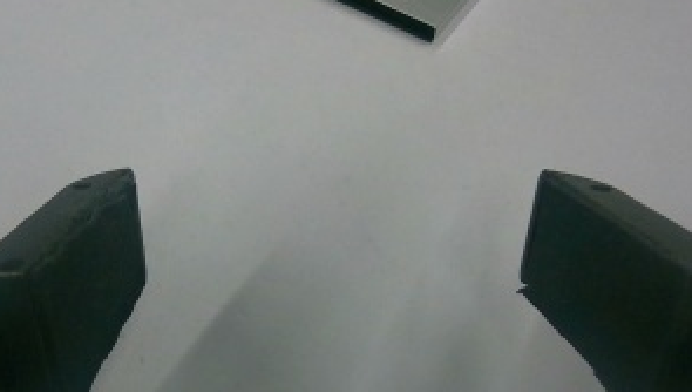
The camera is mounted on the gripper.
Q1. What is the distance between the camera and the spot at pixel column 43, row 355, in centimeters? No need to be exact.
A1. 6

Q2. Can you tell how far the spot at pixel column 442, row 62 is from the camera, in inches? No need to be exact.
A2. 6

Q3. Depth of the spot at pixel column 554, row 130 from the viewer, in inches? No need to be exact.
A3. 6

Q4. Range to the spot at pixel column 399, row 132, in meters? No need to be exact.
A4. 0.14

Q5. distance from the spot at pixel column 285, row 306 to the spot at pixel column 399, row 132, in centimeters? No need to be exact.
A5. 6

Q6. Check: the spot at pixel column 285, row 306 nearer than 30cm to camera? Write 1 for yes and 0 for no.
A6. 1

